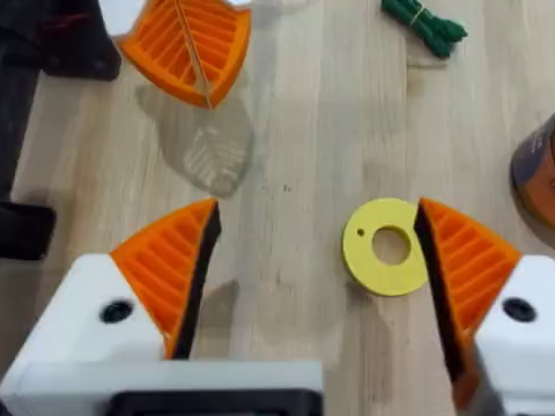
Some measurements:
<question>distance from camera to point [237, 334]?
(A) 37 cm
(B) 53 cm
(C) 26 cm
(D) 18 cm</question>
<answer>(A)</answer>
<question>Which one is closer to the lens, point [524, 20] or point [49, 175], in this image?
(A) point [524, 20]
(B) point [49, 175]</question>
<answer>(B)</answer>
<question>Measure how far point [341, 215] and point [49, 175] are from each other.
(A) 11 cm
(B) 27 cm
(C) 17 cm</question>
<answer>(B)</answer>
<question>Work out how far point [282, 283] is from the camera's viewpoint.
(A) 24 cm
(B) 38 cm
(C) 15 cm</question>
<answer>(B)</answer>
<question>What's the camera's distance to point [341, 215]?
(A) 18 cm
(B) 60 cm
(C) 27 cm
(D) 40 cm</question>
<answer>(D)</answer>
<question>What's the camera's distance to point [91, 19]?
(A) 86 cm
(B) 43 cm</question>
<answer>(B)</answer>
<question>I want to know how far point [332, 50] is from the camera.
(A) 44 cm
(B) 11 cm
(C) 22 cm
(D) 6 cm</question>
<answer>(A)</answer>
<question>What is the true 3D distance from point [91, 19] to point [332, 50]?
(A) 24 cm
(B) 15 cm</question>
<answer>(A)</answer>
